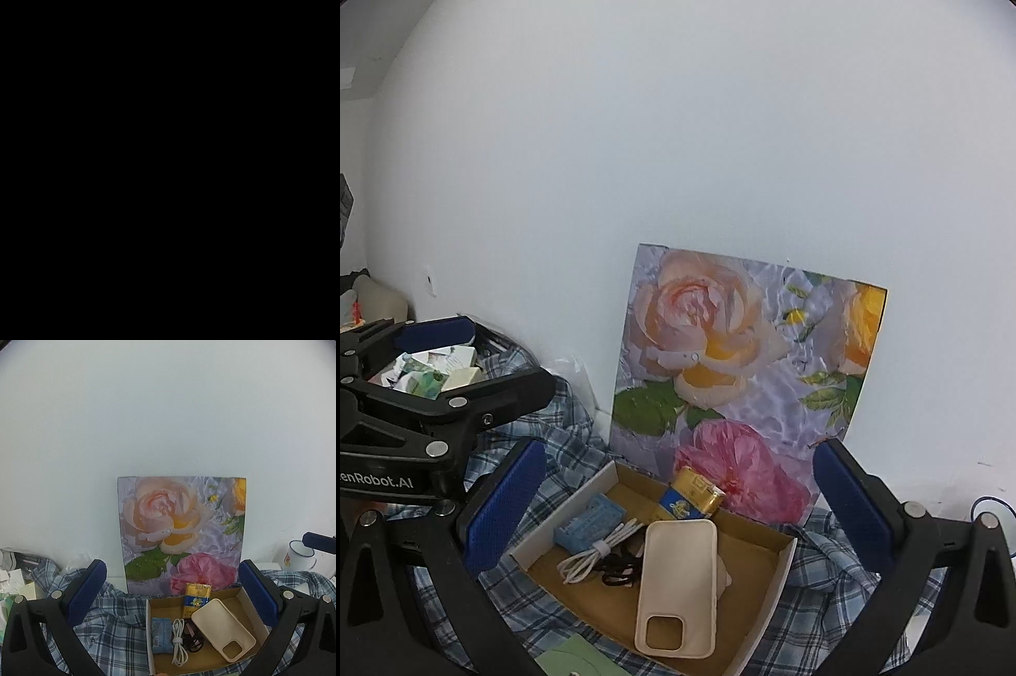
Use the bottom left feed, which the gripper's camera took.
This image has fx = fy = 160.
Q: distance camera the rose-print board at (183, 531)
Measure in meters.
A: Around 0.350 m
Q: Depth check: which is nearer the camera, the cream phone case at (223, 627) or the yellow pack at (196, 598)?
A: The cream phone case
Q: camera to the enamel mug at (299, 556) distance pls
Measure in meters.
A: Around 0.350 m
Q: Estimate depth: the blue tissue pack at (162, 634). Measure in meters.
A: Around 0.232 m
